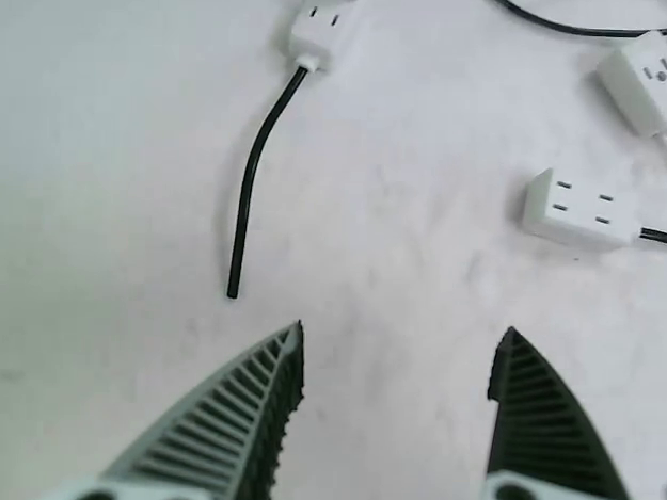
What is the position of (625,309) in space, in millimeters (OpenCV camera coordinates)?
(146, 30, 242)

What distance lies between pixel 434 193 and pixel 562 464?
0.602 ft

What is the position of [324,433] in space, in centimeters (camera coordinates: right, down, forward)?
(-0.4, 8.5, 22.3)

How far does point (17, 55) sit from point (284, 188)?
163mm

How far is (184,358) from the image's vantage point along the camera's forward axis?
22.8cm

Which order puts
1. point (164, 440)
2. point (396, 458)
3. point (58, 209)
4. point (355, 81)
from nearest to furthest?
1. point (164, 440)
2. point (396, 458)
3. point (58, 209)
4. point (355, 81)

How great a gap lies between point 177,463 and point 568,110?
0.877 feet

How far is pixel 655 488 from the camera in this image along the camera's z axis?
0.732 feet

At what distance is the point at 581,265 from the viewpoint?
24.6 cm

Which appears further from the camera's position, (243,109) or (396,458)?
(243,109)

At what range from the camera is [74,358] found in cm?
22.6

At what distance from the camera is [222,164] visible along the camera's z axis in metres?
0.251

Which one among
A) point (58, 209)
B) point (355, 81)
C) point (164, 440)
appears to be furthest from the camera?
point (355, 81)

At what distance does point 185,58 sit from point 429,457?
0.786 feet

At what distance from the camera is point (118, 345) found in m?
0.228

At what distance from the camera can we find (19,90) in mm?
256

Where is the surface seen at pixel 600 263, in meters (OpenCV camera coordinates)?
(0.136, 0.007, 0.247)

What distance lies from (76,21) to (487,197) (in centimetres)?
24.4

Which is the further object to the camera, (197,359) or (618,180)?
(618,180)

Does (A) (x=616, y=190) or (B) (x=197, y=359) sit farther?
(A) (x=616, y=190)

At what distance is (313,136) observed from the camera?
256 mm

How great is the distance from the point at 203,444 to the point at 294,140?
0.194 meters

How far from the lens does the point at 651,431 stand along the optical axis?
0.229m
